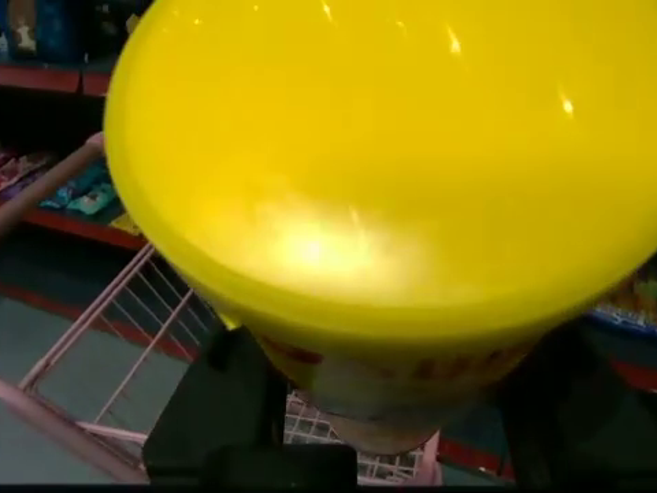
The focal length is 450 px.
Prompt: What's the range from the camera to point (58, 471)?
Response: Depth: 134.2 cm.

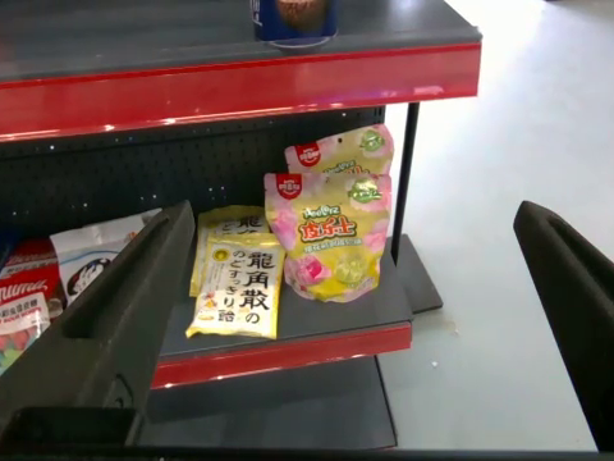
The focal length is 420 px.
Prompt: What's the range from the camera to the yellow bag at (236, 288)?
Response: Depth: 65.6 cm.

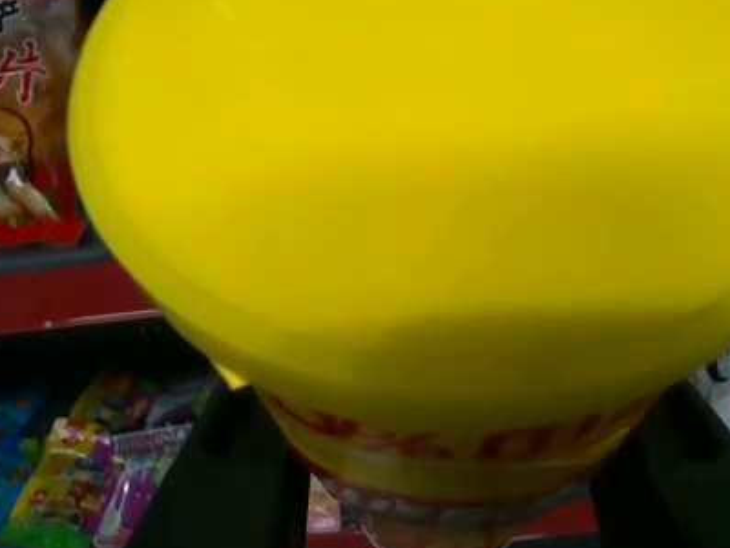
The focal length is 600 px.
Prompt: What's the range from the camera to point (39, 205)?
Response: Depth: 42.0 cm.

